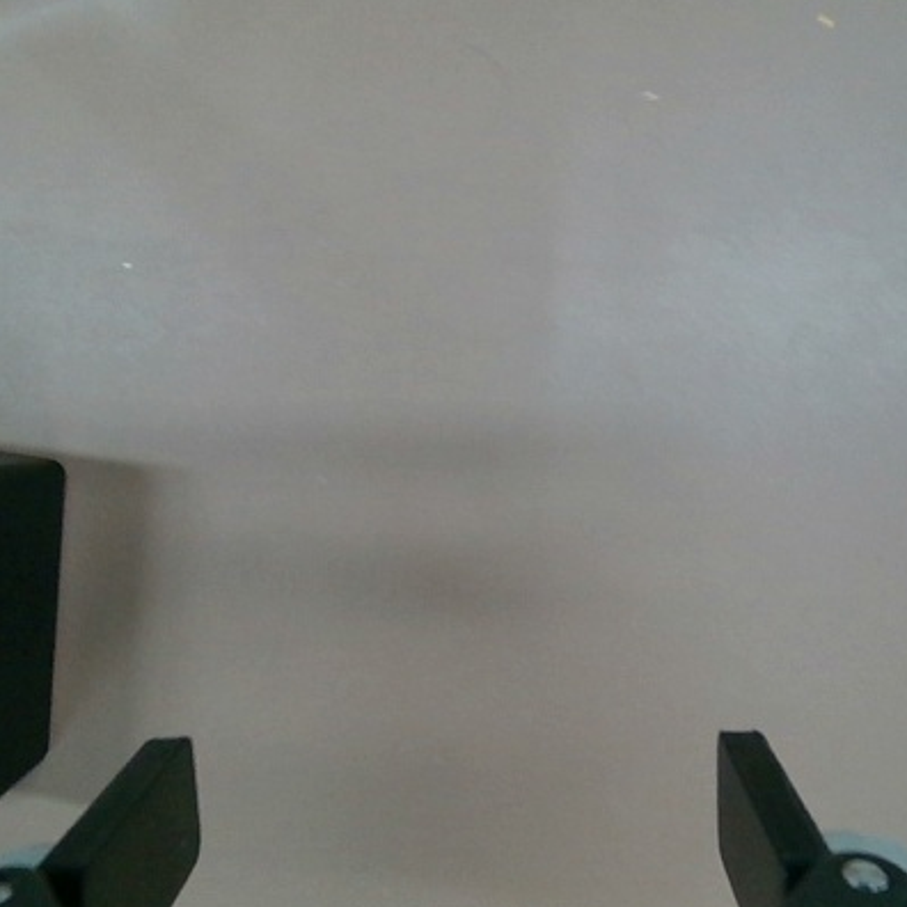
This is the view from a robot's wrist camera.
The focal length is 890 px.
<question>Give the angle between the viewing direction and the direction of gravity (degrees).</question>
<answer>About 13°</answer>
